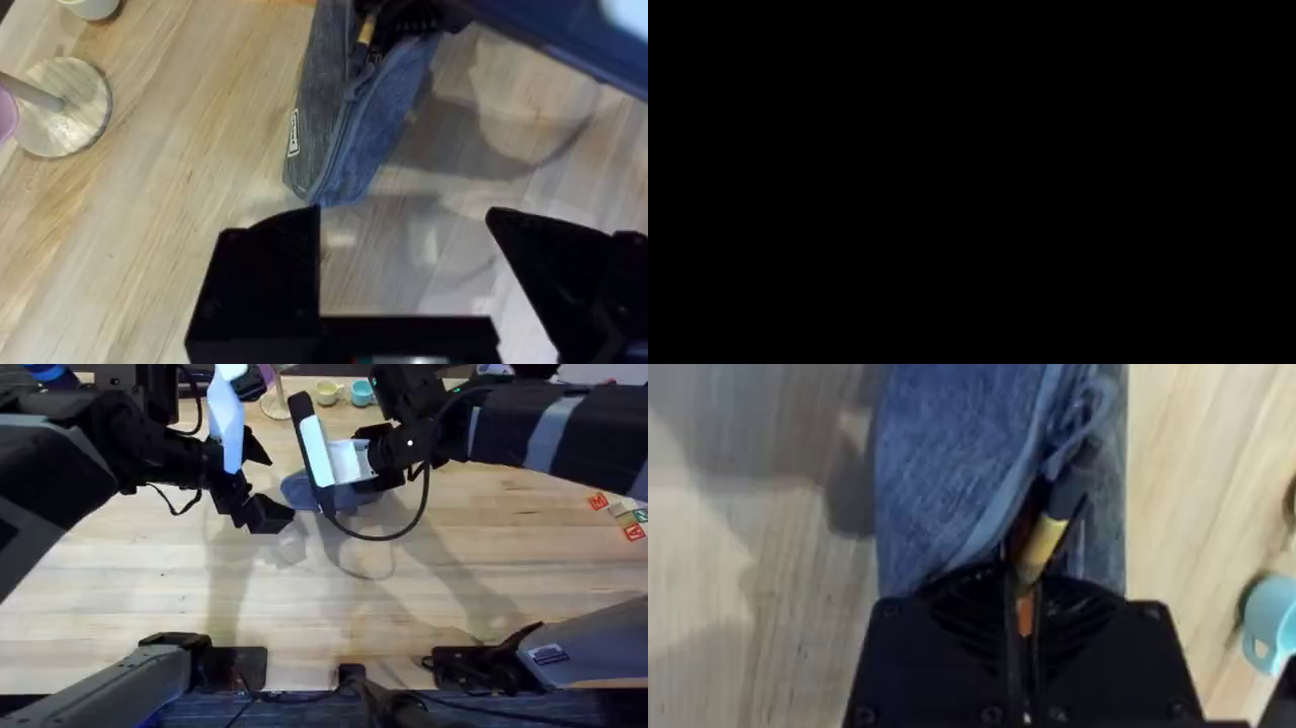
Which object, point (1144,507) or the blue-grey bag at (971,421), has more distance to the camera? Answer: point (1144,507)
Which object, the light blue cup at (1284,621) or the yellow-orange pen at (1041,543), has more distance to the camera? Answer: the light blue cup
Which object, point (786,548) or point (1120,464), has more distance to the camera? Answer: point (786,548)
Which object, point (995,485) or point (694,533), has more distance to the camera? Answer: point (694,533)
Depth of point (828,459) from the viewer? Answer: about 21.8 cm
Less than 50 cm from the camera: is that where point (705,720) is? Return a boolean. Answer: true
What is the distance between the blue-grey bag at (971,421) and the yellow-orange pen at (1041,543), measured point to point? Answer: about 4.9 cm
What's the distance between point (828,459) and the light blue cup at (1284,621)? Answer: about 32.2 cm
